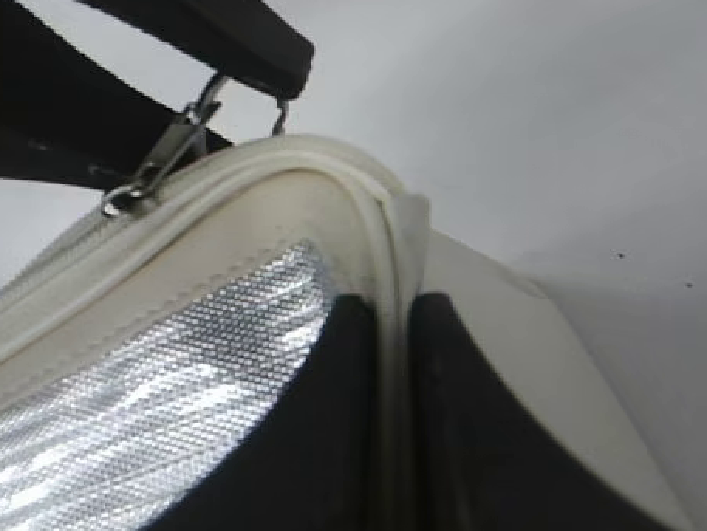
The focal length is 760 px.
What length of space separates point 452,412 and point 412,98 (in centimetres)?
23.4

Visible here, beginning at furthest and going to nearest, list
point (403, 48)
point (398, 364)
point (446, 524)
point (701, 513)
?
point (403, 48)
point (701, 513)
point (398, 364)
point (446, 524)

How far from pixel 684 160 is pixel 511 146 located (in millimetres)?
61

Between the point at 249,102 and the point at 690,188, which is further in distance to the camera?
the point at 249,102

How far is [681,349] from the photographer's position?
0.23 m

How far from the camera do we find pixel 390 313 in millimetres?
113

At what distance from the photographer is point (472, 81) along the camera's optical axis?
290 millimetres

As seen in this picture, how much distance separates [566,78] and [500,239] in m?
0.06

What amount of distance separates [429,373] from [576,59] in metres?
0.21

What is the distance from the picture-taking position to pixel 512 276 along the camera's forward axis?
25.4 centimetres

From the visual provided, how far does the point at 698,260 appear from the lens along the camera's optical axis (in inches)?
9.10

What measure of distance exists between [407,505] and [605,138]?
0.20 metres

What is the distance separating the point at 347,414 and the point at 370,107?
24.2cm

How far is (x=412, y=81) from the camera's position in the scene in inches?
12.00

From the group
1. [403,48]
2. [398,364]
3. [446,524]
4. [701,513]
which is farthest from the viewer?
[403,48]

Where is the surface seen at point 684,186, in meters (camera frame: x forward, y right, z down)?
(0.238, 0.107, -0.025)

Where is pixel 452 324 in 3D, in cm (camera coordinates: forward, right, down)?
(10.5, 1.4, 0.8)

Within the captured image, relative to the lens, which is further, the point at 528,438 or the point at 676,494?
the point at 676,494

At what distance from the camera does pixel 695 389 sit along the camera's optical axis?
224 mm

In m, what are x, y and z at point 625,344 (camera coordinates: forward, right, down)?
(0.237, 0.086, 0.025)

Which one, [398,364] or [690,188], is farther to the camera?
[690,188]

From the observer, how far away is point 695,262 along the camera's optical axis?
231 millimetres

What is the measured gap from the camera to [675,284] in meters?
0.23
